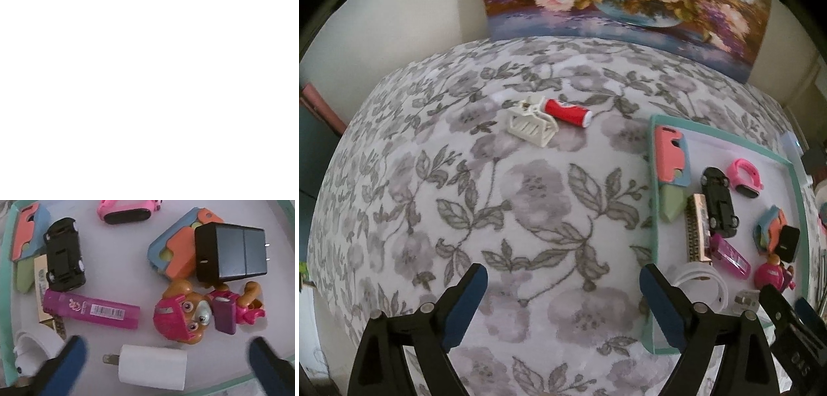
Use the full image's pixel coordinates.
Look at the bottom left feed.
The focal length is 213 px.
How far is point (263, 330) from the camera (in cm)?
16.4
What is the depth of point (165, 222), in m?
0.203
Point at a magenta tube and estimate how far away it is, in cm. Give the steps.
Pixel: (92, 308)
Endpoints: (88, 322), (93, 298)
Size in pixels = sqrt((93 - 88)**2 + (322 - 298)**2) = 25 px
True size ~ 1.9 cm
Distance = focal length * true size / size in pixels = 213 * 1.9 / 25 = 16.2 cm
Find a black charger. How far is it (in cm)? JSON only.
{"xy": [230, 253], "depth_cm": 14.1}
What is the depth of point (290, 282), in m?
0.175
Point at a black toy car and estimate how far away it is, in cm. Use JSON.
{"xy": [65, 255], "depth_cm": 17.0}
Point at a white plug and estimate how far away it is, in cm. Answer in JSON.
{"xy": [153, 366], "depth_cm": 12.3}
